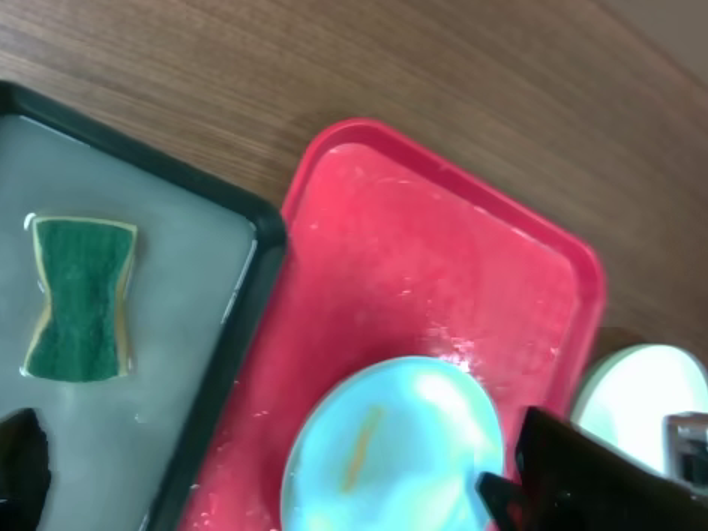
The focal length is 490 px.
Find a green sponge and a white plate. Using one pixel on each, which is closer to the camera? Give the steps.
Green sponge: at (80, 353), depth: about 26.5 cm
White plate: at (396, 447), depth: about 36.1 cm
Comparison: 26.5 < 36.1
Closer: green sponge
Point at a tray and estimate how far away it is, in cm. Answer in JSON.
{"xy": [20, 158], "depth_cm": 27.4}
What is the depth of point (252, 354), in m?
0.33
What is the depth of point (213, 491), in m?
0.32
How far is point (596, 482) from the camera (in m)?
0.07
